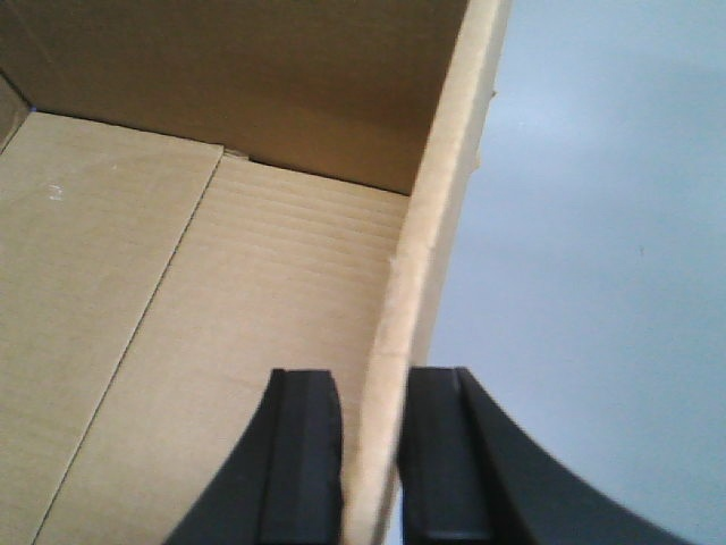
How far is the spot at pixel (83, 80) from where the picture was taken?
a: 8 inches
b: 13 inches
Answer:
b
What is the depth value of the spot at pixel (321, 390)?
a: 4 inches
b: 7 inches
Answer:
a
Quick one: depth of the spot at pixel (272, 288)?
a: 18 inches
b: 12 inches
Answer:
b
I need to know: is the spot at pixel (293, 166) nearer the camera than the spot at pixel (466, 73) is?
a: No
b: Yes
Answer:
a
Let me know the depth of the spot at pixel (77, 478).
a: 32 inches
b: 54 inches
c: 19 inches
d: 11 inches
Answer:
d
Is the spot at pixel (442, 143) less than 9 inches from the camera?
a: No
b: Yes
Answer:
b
